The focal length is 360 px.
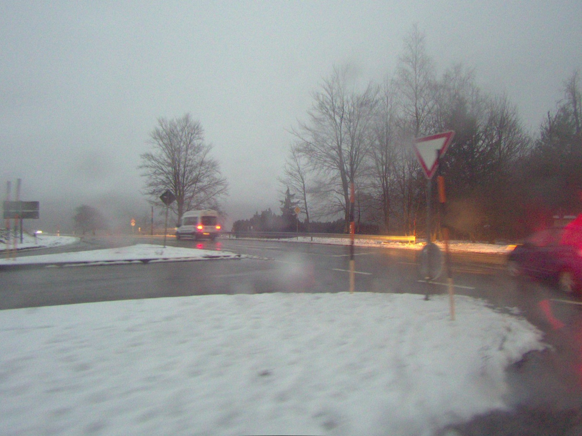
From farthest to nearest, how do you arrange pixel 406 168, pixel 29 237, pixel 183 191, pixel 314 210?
pixel 183 191, pixel 314 210, pixel 29 237, pixel 406 168

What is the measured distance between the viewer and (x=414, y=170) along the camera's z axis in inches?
246

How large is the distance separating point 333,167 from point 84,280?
32.1 m

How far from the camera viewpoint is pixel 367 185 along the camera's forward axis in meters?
30.2

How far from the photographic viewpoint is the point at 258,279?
862cm

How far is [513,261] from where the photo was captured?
33.1 ft

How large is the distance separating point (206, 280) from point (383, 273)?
498 centimetres

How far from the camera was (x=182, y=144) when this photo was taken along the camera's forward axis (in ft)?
162

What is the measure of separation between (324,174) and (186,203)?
20.9m

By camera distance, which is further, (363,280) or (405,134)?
(363,280)

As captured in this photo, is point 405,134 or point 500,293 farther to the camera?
point 500,293

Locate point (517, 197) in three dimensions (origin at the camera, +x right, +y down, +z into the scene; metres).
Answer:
(17.79, -1.54, 28.56)

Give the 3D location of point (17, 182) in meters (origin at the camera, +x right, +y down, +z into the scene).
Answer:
(-7.94, -0.99, 10.25)

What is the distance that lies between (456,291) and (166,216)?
14.2 metres

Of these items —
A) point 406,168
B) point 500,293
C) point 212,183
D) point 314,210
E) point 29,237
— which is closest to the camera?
point 406,168

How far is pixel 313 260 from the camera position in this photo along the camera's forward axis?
13.3 metres

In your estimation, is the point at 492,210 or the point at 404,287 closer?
the point at 404,287

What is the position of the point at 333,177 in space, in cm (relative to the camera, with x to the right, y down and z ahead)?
(416, -382, 3519)

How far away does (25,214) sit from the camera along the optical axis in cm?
2723

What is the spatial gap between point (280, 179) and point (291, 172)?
7.39ft

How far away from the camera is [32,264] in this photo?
9991mm

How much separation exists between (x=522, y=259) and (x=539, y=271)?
0.91 metres

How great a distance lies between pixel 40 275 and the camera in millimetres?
8342
